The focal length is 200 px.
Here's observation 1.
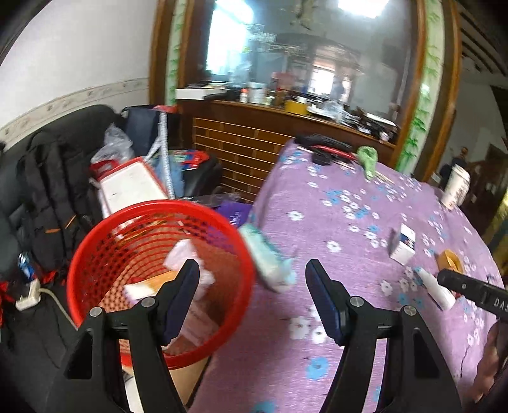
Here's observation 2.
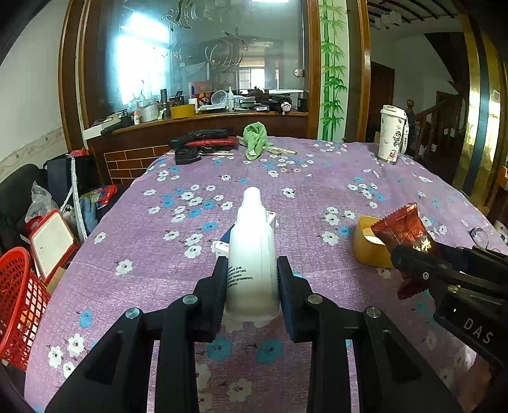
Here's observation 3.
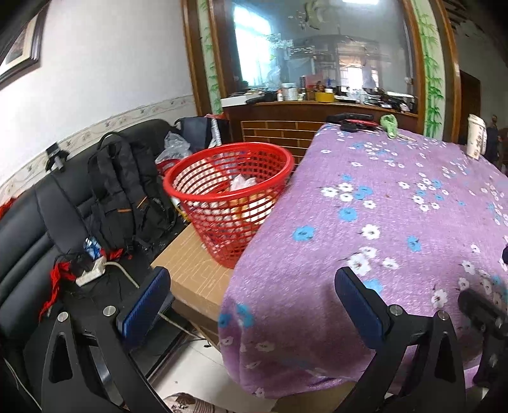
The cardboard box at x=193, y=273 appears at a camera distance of 36 cm.
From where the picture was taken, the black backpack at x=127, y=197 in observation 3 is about 67 cm away.
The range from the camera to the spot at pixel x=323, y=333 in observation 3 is 11 cm.
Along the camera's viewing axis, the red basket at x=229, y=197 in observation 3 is 22 cm out.
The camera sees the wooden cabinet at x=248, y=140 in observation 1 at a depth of 94 cm.
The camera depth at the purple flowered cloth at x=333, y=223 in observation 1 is 33 cm.
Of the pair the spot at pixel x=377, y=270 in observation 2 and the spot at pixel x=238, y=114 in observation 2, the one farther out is the spot at pixel x=238, y=114 in observation 2.
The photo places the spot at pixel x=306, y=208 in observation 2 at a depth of 29 cm.
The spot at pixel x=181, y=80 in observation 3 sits 131 cm from the camera.
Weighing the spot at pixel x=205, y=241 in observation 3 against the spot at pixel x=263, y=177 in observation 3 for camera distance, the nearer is the spot at pixel x=205, y=241 in observation 3.
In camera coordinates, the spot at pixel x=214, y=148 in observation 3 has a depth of 38 cm.
